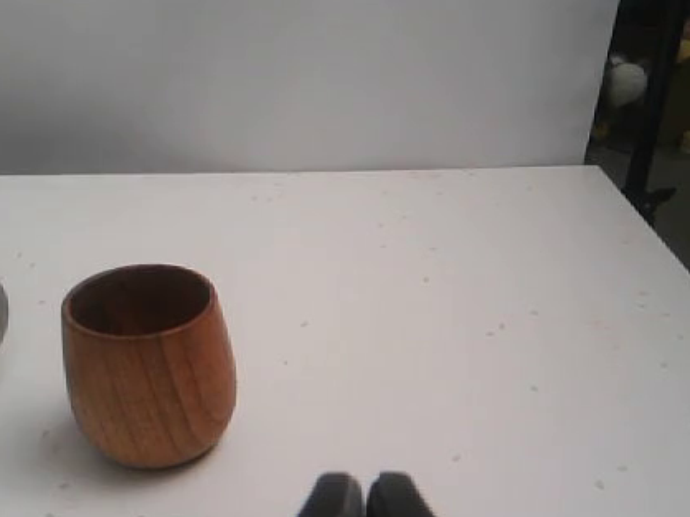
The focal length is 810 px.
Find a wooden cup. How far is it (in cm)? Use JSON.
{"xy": [149, 367], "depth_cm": 33.9}
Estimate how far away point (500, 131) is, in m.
0.697
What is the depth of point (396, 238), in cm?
59.2
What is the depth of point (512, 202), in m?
0.650
